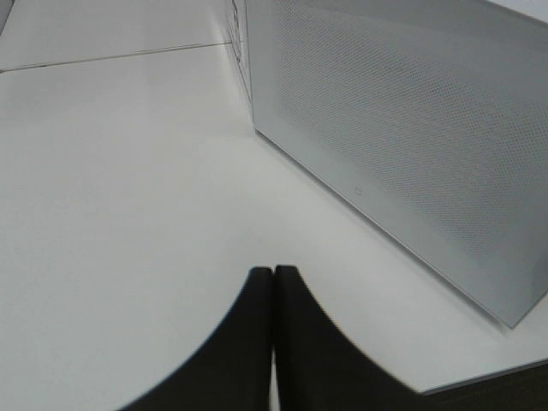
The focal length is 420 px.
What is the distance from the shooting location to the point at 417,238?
38.4 centimetres

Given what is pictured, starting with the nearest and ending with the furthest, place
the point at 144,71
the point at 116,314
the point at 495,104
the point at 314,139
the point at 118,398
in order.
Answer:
the point at 495,104 → the point at 118,398 → the point at 116,314 → the point at 314,139 → the point at 144,71

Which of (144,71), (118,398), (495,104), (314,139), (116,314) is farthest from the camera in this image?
(144,71)

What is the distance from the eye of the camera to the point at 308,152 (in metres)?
0.465

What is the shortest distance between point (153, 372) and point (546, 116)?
33.2cm

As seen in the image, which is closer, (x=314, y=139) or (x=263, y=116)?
(x=314, y=139)

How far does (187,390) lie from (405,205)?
0.335 metres

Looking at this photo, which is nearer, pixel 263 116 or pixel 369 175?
pixel 369 175

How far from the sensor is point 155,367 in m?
0.352

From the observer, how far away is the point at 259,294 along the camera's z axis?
9.8 centimetres

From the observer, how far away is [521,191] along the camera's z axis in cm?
26.7

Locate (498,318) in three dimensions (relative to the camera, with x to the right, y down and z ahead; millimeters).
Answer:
(184, 107, 347)

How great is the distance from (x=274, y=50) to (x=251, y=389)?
0.398 metres

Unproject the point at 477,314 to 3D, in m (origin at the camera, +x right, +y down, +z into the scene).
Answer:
(0.179, 0.112, 0.373)

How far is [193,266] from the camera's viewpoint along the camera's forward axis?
1.367 feet

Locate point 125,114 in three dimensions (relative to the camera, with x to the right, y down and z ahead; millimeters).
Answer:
(-204, -101, 590)

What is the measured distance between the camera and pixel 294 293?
9.9 cm

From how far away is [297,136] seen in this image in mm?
469

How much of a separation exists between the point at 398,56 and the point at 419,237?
0.166 meters

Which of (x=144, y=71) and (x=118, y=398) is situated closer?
(x=118, y=398)

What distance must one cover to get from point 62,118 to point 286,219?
0.357 m

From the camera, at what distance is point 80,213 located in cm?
47.0

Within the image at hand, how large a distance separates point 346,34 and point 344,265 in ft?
0.695
